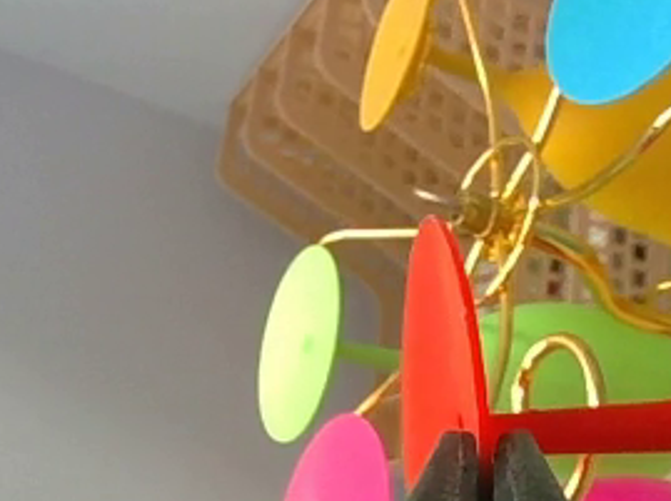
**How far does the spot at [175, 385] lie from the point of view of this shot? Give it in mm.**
That's 931 mm.

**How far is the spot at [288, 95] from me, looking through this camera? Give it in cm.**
81.7 cm.

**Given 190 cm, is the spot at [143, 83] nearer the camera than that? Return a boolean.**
True

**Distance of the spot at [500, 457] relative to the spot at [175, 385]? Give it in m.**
Straight line: 0.825 m.

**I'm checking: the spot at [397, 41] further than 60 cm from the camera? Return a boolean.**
False

